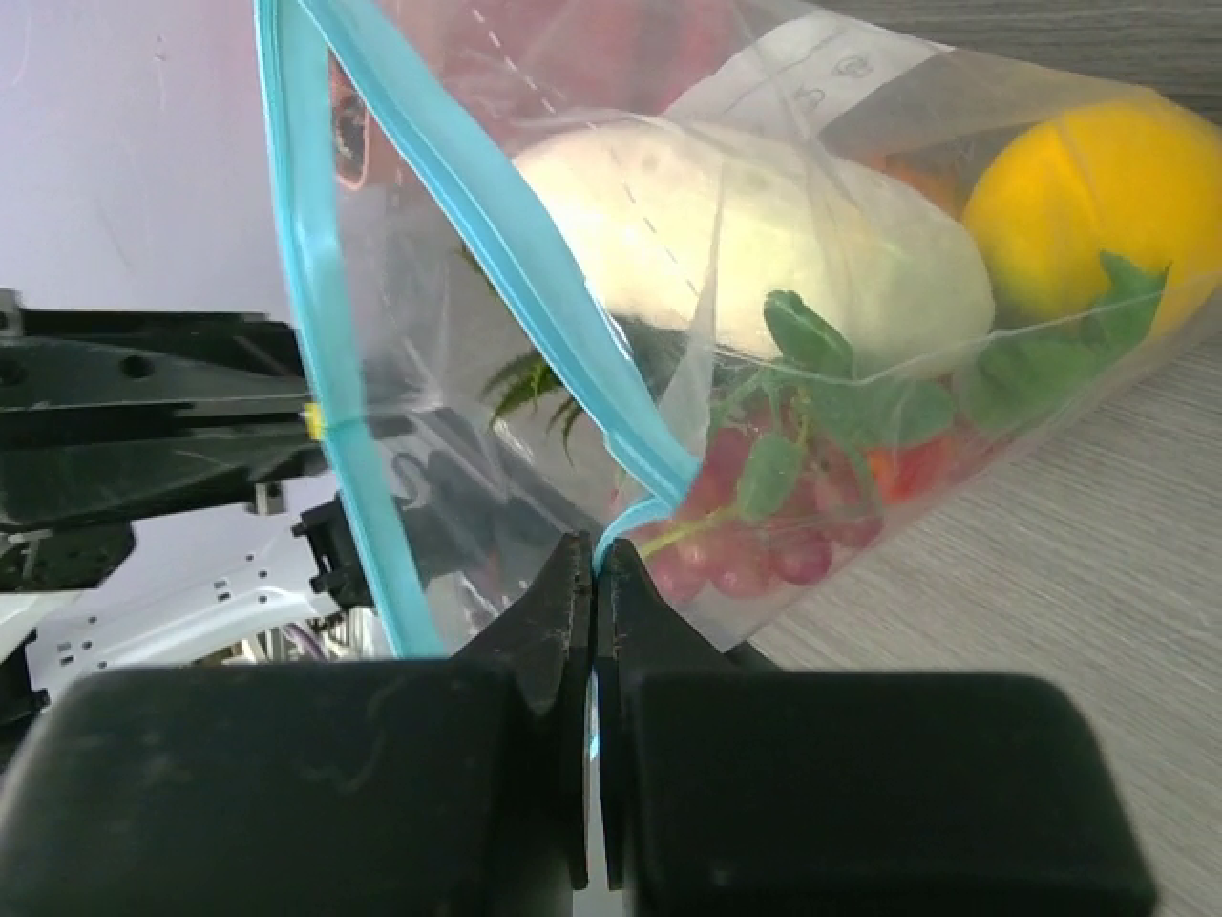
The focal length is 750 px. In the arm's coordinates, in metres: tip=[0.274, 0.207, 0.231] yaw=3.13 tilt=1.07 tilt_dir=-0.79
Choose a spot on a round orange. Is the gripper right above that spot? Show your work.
Round orange: at (1108, 191)
Going straight down, the gripper lands at: (1058, 437)
Gap right in the image: about 0.035 m
Gap up in the image: about 0.076 m
Image right, in the arm's axes = (cos(yaw), sin(yaw)) = (cos(3.13), sin(3.13)) = (-1.000, 0.012)
Image up, in the arm's axes = (-sin(yaw), cos(yaw)) = (-0.012, -1.000)
Move = gap right * image right + gap up * image up = 0.035 * (-1.000, 0.012) + 0.076 * (-0.012, -1.000) = (-0.036, -0.076) m
Goal = tip + move = (0.274, 0.207) + (-0.036, -0.076) = (0.238, 0.131) m
Distance to move = sqrt((-0.036)^2 + (-0.076)^2) = 0.084 m
Lined up (within 0.02 m)? 0.084 >= 0.02, so no
